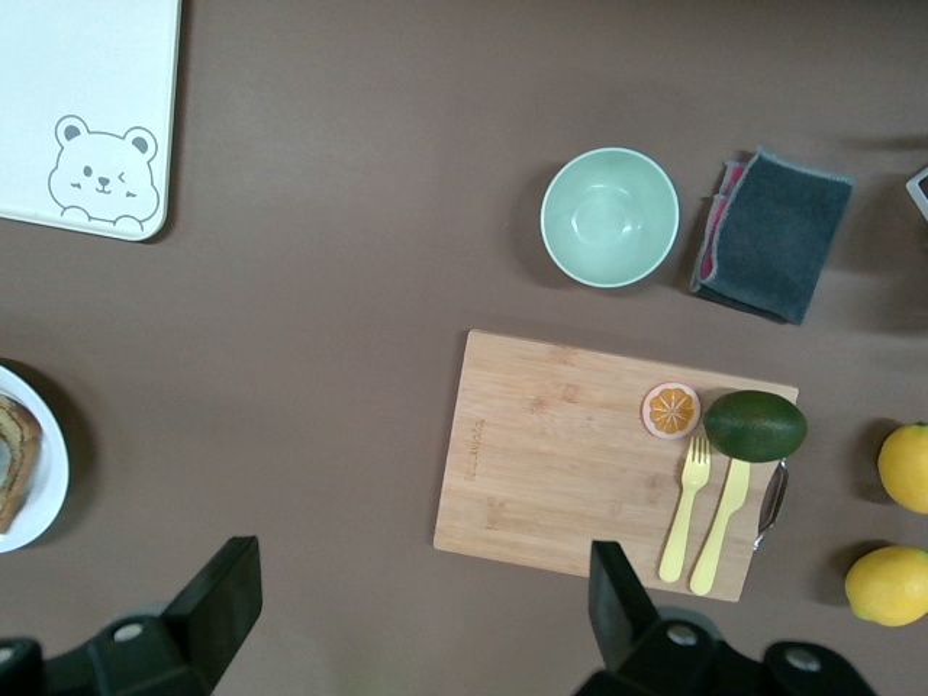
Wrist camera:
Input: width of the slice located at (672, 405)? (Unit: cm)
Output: 5.6 cm
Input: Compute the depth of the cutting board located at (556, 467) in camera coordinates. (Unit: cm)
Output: 57.2 cm
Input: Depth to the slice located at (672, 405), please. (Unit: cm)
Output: 55.0 cm
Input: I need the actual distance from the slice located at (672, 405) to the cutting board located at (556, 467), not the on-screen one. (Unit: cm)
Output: 13.0 cm
